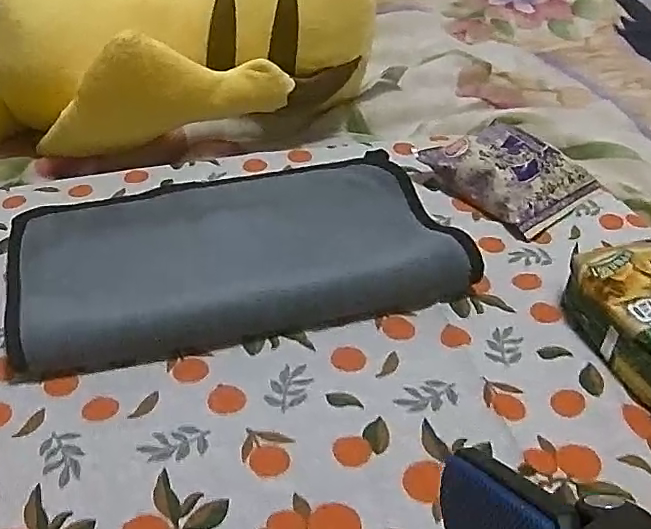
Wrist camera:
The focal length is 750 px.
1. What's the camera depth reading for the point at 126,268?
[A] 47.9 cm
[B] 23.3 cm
A
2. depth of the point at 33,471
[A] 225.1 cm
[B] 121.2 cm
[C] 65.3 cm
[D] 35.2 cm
D
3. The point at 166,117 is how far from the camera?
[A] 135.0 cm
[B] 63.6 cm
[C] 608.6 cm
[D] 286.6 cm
B
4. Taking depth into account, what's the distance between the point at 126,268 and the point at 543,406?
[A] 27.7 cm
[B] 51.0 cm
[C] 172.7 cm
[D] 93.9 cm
A
